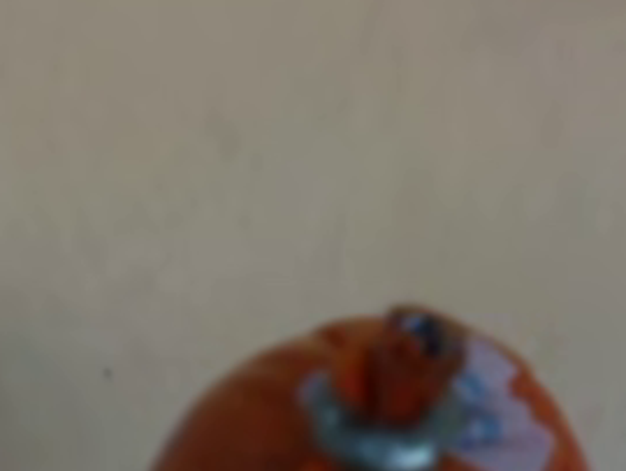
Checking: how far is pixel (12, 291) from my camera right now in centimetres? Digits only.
20.8
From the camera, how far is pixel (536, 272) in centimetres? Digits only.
20.9
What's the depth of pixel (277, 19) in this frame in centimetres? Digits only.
20.9
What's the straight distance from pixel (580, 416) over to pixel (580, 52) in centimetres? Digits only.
5.3
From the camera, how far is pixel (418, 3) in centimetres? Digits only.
20.9
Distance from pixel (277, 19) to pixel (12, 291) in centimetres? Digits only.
5.5
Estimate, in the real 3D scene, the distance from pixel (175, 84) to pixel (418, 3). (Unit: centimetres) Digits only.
3.7
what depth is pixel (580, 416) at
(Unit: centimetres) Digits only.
20.9
